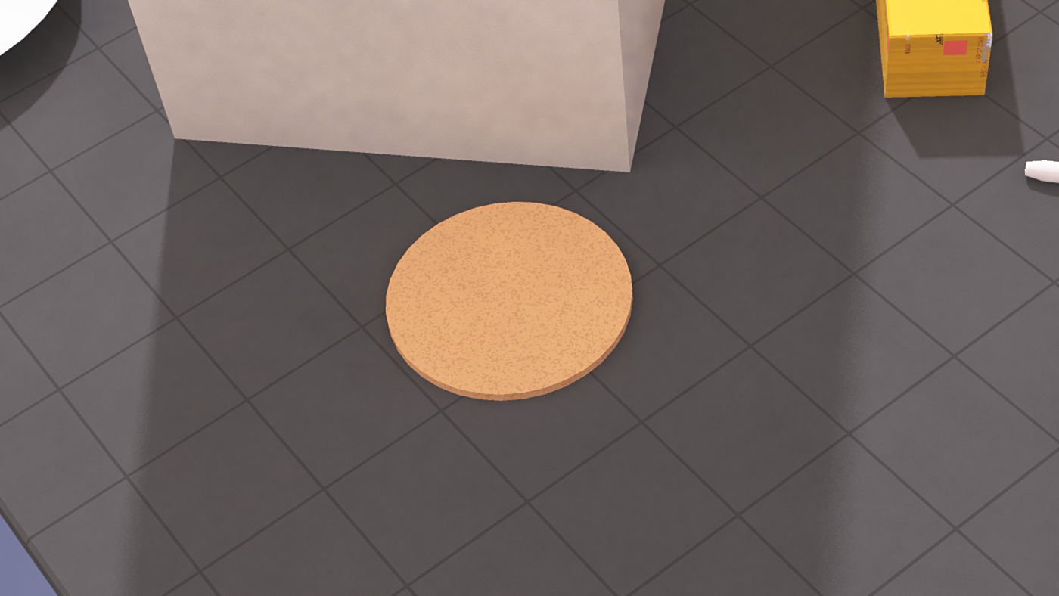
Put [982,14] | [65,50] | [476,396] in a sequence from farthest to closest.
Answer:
[65,50]
[982,14]
[476,396]

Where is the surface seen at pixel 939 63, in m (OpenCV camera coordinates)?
(0.169, -0.097, 0.780)

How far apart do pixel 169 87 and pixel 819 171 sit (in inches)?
10.78

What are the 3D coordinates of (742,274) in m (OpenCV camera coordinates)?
(0.084, -0.009, 0.745)

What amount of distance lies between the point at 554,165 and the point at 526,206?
0.090ft

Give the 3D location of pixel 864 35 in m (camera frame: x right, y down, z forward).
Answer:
(0.146, -0.114, 0.823)

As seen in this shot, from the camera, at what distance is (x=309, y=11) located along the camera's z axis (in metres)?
0.75

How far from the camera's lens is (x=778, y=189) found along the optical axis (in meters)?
0.77

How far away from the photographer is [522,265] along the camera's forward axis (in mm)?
753

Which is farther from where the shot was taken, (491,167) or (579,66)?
(491,167)

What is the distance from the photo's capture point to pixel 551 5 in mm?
719

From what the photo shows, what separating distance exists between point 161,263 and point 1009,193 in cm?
34.5

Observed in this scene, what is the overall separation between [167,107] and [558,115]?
17.1 cm

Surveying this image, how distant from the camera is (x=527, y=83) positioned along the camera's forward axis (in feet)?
2.48

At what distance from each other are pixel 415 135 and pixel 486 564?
20.4 centimetres

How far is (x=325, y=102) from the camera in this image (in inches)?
30.91

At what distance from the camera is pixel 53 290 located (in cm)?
77.2

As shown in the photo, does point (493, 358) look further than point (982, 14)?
No

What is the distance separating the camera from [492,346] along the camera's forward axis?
2.389 feet

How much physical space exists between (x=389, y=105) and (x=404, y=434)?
14.8 cm

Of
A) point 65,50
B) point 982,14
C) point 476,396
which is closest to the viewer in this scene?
point 476,396

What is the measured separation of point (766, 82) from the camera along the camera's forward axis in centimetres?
81.0
